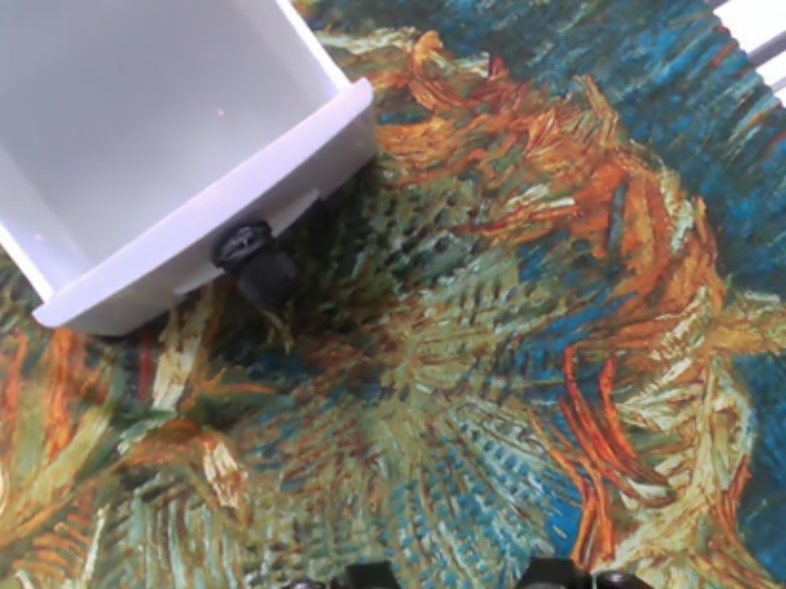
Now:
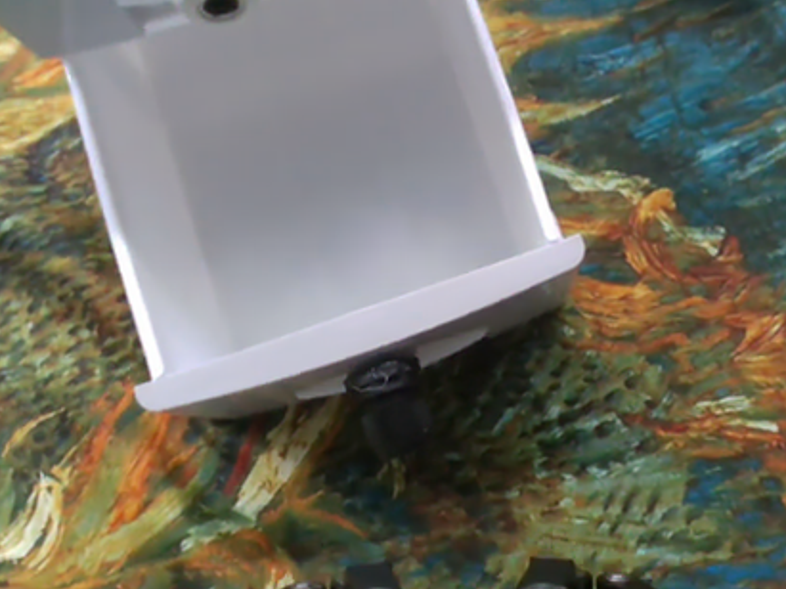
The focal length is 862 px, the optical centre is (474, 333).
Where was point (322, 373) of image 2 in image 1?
[189, 260]
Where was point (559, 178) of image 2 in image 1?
[339, 47]
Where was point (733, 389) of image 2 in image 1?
[532, 181]
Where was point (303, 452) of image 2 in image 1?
[196, 341]
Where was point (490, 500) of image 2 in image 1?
[368, 330]
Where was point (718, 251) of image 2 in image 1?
[488, 72]
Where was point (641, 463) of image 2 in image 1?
[478, 262]
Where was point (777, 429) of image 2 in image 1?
[574, 202]
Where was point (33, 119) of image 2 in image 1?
out of view
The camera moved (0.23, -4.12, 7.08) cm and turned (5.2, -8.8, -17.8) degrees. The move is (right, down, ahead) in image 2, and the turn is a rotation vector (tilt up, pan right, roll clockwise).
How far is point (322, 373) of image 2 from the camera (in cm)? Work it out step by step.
In image 1: (189, 260)
Lens distortion: small
With the camera's turn undone = (189, 260) rotated by (-5.2, 8.8, 17.8) degrees = (352, 278)
Shift in y = 278 - 373 = -95 px
Pixels from centre = 278 - 333 = -55 px
Depth = (focal length × move down - pixels from centre × move ahead) / shift = (862 × (-4.12) - (-55) × 7.08) / (-95) = (-3551.44 - (-389.4)) / (-95) = -3162.04 / (-95) = 33.3 cm
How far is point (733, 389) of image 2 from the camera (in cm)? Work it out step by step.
In image 1: (532, 181)
Lens distortion: small
With the camera's turn undone = (532, 181) rotated by (-5.2, 8.8, 17.8) degrees = (697, 303)
Shift in y = 303 - 389 = -86 px
Pixels from centre = 303 - 333 = -30 px
Depth = (focal length × move down - pixels from centre × move ahead) / shift = (862 × (-4.12) - (-30) × 7.08) / (-86) = (-3551.44 - (-212.4)) / (-86) = -3339.04 / (-86) = 38.8 cm
